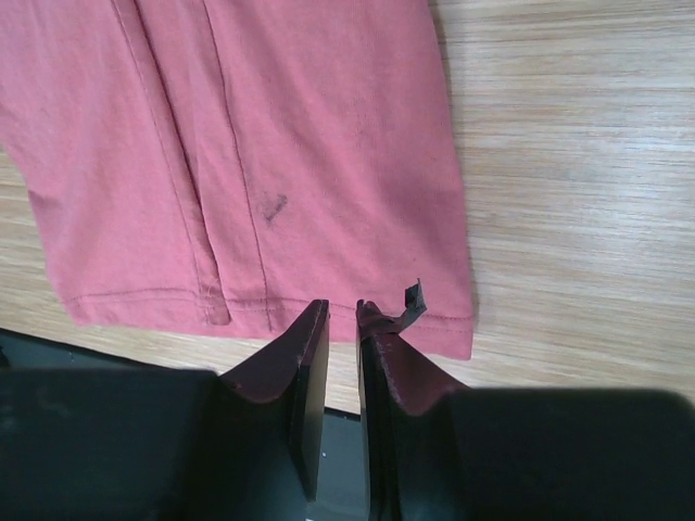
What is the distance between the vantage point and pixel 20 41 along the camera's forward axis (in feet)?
0.755

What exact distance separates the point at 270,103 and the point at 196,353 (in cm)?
17.6

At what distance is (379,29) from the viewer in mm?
169

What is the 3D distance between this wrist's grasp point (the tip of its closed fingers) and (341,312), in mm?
80

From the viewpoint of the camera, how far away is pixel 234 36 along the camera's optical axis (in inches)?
7.47

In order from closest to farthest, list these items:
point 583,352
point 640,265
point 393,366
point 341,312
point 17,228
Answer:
point 393,366 < point 640,265 < point 583,352 < point 341,312 < point 17,228

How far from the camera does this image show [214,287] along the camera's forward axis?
0.256m

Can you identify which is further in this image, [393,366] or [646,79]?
[646,79]

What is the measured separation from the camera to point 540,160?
17.0 centimetres

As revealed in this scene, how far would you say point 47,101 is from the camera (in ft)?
0.789

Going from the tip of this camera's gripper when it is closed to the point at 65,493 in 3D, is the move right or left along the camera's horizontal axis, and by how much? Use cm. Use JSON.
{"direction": "left", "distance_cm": 1.7}

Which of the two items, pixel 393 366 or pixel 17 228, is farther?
pixel 17 228

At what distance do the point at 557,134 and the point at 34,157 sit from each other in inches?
11.60

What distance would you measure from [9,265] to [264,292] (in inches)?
8.69

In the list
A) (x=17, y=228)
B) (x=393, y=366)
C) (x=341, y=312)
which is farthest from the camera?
(x=17, y=228)

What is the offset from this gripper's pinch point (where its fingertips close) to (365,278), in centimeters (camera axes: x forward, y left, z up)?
(6.9, -1.1, 0.9)

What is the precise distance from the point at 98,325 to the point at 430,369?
30.1cm

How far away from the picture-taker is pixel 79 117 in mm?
238

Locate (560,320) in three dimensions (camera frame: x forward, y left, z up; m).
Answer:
(0.194, -0.097, -0.028)

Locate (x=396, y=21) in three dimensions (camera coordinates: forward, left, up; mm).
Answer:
(166, -19, 94)

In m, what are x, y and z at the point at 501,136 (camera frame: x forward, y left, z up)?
(0.171, -0.061, 0.050)

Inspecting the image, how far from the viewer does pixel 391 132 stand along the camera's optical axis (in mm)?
185

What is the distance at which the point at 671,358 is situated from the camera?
184mm

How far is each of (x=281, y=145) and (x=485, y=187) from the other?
0.317ft

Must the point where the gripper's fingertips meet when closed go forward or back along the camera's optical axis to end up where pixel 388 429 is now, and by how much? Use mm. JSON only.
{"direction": "back", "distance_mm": 91}

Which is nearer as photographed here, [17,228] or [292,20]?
[292,20]

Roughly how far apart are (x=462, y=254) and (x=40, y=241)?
0.284 metres
